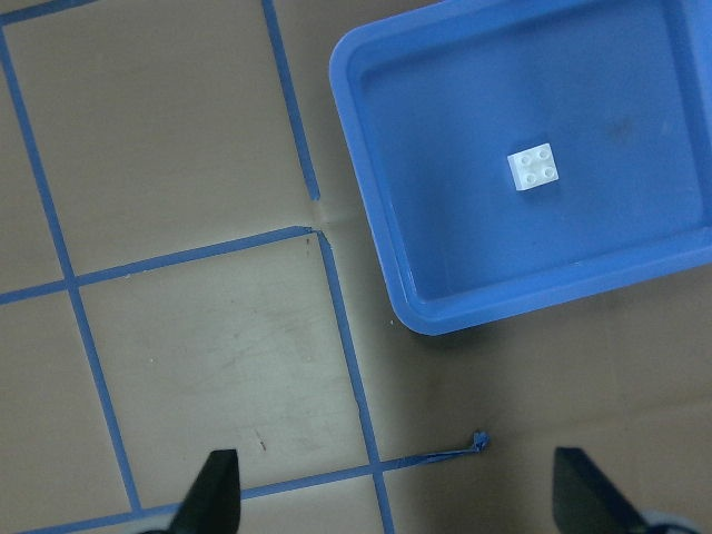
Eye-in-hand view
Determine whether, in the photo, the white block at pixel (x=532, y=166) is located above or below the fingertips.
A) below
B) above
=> B
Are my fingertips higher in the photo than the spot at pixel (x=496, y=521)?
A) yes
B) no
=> A
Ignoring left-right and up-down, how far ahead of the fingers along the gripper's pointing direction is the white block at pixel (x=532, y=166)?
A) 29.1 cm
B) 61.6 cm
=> A
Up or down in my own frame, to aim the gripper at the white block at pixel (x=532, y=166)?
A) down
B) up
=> B
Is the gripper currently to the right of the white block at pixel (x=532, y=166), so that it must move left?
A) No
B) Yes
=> A
